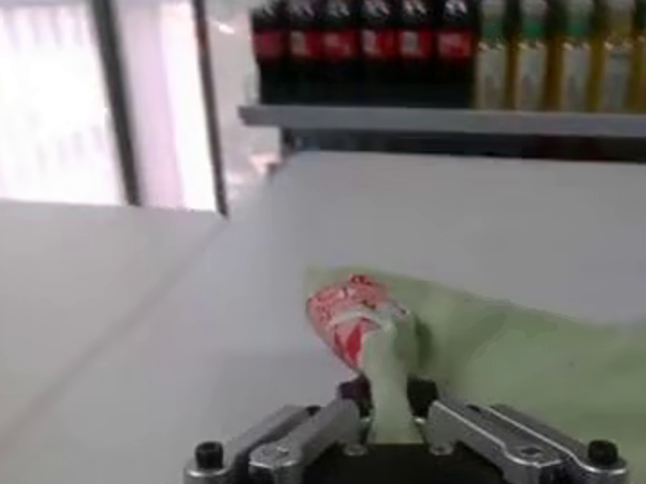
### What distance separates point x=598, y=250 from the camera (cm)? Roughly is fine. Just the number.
42

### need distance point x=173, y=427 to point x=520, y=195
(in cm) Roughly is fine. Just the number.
36

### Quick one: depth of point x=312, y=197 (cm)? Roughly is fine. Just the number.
54

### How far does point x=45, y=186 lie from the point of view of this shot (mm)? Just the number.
2225

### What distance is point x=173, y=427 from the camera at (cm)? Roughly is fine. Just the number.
28

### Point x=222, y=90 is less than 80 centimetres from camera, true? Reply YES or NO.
NO

